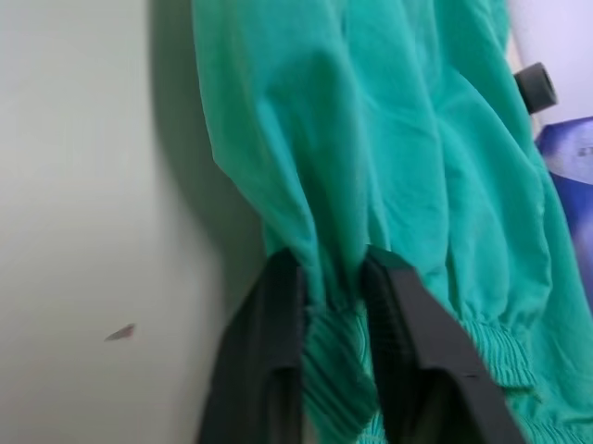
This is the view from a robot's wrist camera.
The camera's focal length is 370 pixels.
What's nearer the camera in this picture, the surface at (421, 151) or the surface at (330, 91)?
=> the surface at (330, 91)
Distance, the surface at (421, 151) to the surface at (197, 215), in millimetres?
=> approx. 80 millimetres
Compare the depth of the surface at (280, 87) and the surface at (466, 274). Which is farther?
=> the surface at (466, 274)
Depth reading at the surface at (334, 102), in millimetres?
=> approx. 79 millimetres
